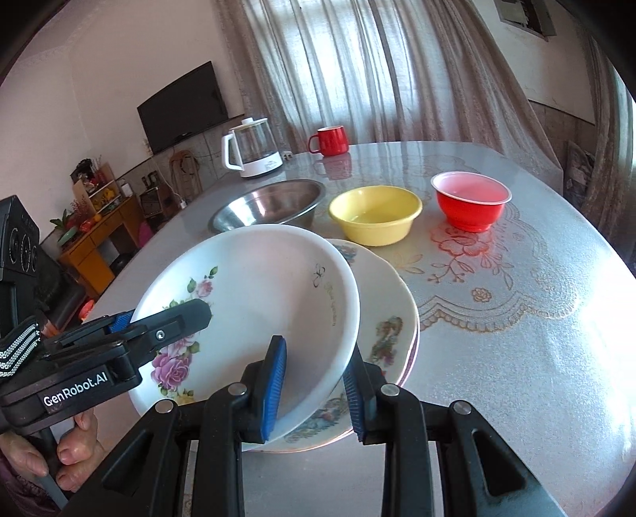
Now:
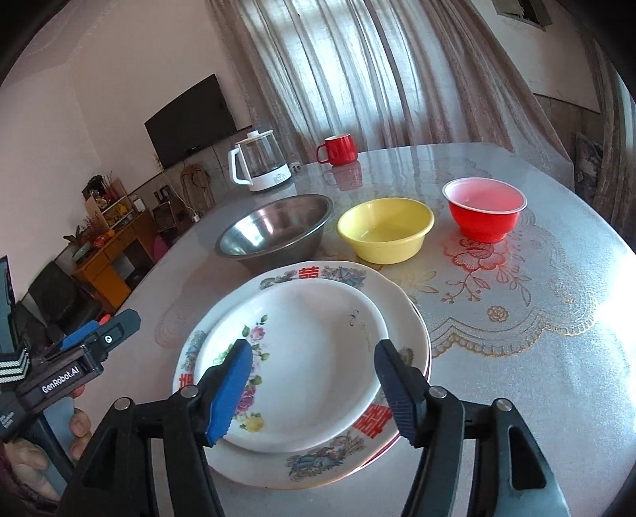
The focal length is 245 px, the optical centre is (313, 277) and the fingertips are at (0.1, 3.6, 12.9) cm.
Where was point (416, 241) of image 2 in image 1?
[404, 224]
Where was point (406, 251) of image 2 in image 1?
[395, 234]
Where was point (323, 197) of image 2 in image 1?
[316, 182]
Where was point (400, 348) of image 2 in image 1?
[390, 318]
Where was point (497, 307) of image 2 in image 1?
[481, 289]
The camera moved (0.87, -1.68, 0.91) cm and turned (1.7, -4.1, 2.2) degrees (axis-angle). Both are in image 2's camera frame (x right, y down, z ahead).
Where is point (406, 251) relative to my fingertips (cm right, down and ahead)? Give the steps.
Match in image 1: (395, 234)
Lens distortion: too large to triangulate
Depth by eye ≈ 24.2 cm
Right of the camera ≈ 9.8 cm
Down from the camera ≈ -2.7 cm
From the fingertips = (right, down, depth) − fingertips = (9.8, -2.7, 24.2) − (0.1, 3.6, 12.9) = (9.7, -6.3, 11.3) cm
If I closed now, would that point be between the fingertips? no
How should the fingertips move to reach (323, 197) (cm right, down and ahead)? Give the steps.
Match in image 1: (316, 182)
Lens distortion: small
With the camera's turn undone = (316, 182) rotated by (-1.7, 4.1, -2.2) degrees = (330, 190)
Disparity in x = 330 − 323 = 7 px, too small to triangulate
Depth by eye ≈ 33.9 cm
Right of the camera ≈ 1.5 cm
Down from the camera ≈ -11.5 cm
From the fingertips = (right, down, depth) − fingertips = (1.5, -11.5, 33.9) − (0.1, 3.6, 12.9) = (1.4, -15.1, 21.0) cm
If I closed now, would that point be between the fingertips? no
